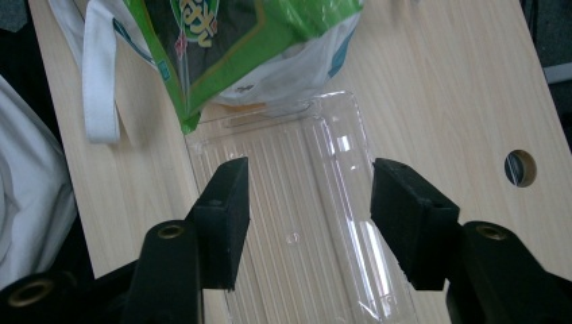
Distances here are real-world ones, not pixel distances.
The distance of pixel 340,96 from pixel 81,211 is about 30.4 centimeters.
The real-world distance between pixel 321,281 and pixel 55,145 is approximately 34.8 centimeters.
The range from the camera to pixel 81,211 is 29.2 centimeters.
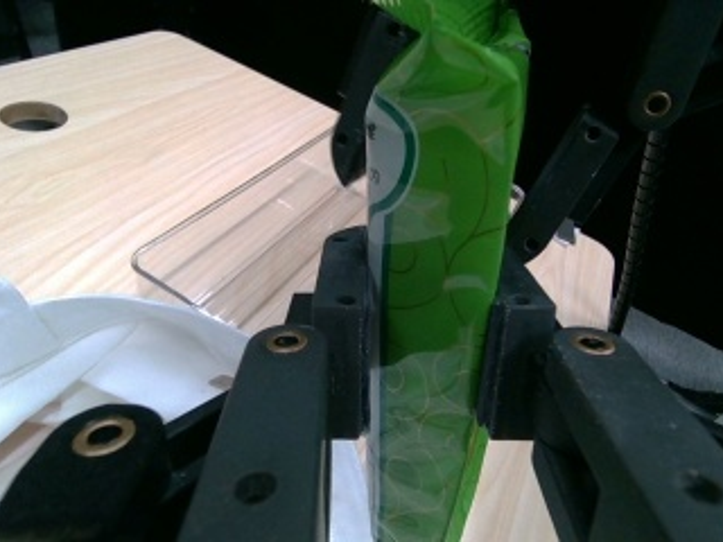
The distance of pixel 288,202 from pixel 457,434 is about 36.1 centimeters.
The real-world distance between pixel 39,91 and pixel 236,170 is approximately 19.4 centimeters.
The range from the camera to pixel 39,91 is 45.4 centimeters.
